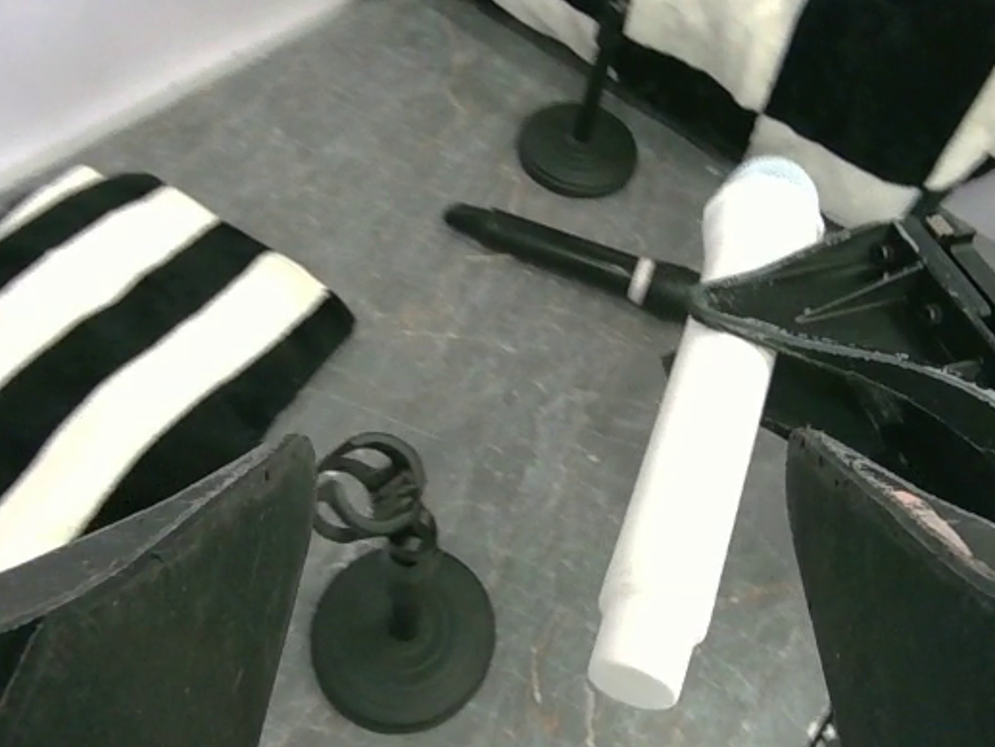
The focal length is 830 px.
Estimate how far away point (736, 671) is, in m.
0.54
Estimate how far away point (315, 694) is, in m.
0.49
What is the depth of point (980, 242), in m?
0.82
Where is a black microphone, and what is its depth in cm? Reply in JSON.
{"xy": [648, 281], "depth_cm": 65.8}
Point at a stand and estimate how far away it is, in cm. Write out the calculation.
Pixel: (404, 630)
Edges: (331, 583), (481, 583)
Span in pixels = 481 − 331 = 150 px
Real span ≈ 9.3 cm
Distance = focal length × real span / span in pixels = 830 × 9.3 / 150 = 51.5 cm
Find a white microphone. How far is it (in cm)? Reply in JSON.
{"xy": [761, 217], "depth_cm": 32.6}
